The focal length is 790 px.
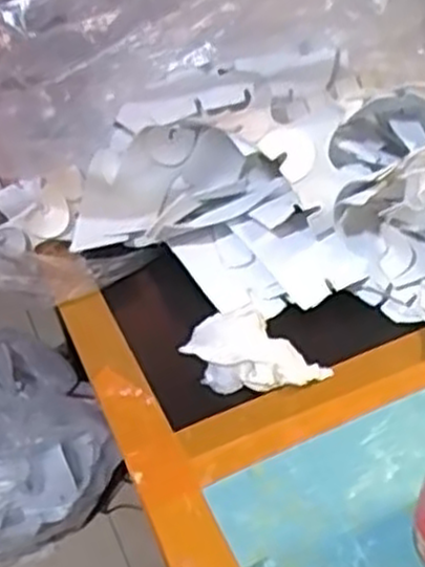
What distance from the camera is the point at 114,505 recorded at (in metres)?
1.255

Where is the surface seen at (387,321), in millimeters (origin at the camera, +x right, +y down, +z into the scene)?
(116, 26, 515)

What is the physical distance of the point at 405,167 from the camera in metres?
0.462

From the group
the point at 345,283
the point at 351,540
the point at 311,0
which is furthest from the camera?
the point at 345,283

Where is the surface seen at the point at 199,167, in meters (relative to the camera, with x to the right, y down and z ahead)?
(-0.009, -0.083, 0.581)

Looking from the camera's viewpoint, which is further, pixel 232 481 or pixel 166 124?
pixel 166 124

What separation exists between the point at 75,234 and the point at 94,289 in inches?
1.87

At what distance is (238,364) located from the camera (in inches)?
18.55

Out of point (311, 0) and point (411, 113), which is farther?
point (411, 113)

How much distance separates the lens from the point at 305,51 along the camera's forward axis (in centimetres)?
61.6

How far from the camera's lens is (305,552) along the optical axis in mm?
399

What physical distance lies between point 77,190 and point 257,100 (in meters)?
0.143

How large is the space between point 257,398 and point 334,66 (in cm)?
27.0

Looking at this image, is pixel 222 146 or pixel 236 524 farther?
pixel 222 146

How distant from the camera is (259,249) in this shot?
537mm

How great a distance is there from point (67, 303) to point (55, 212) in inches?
2.64

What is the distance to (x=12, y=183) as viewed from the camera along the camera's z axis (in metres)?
0.610

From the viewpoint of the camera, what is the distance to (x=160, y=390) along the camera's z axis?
1.572 feet

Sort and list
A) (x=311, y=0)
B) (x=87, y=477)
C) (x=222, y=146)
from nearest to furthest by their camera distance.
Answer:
1. (x=311, y=0)
2. (x=222, y=146)
3. (x=87, y=477)

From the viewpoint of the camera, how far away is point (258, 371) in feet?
1.546

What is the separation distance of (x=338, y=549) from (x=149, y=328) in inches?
7.76

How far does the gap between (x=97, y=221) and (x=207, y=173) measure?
87 mm

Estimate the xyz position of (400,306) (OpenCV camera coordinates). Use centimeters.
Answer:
(12.3, 1.6, 50.9)
